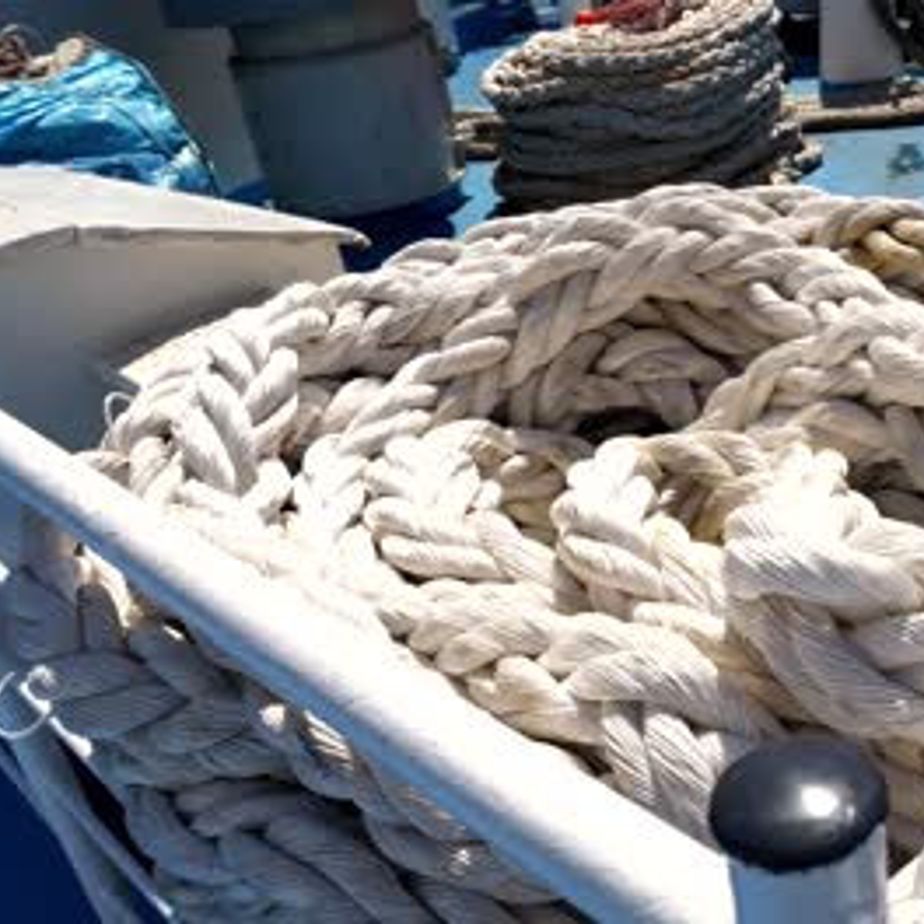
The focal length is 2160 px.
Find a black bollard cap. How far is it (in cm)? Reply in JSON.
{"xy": [799, 803], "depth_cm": 90.7}
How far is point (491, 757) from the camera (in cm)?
107.6
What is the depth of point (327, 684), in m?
1.164
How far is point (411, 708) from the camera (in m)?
1.123
